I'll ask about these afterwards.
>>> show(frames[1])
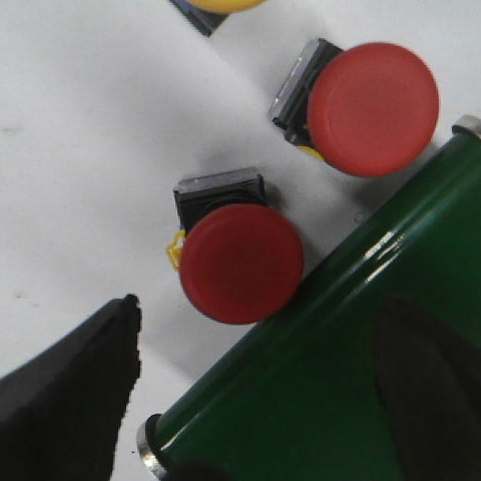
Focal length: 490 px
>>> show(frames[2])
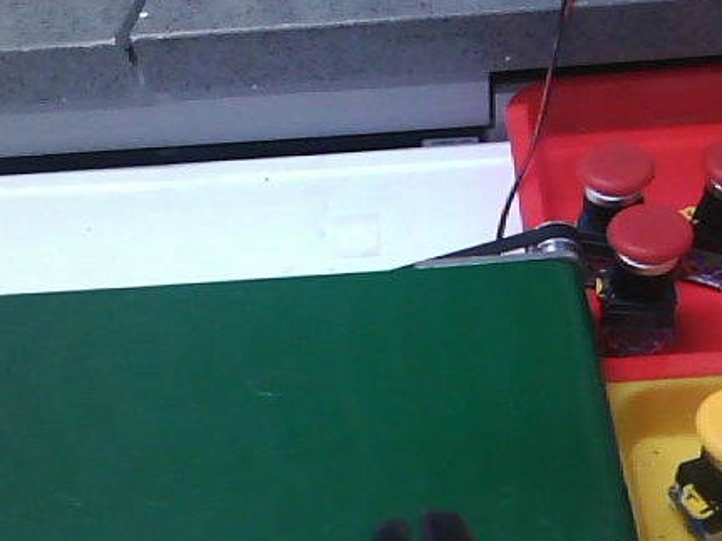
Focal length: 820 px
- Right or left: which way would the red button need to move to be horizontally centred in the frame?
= left
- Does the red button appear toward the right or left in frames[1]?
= right
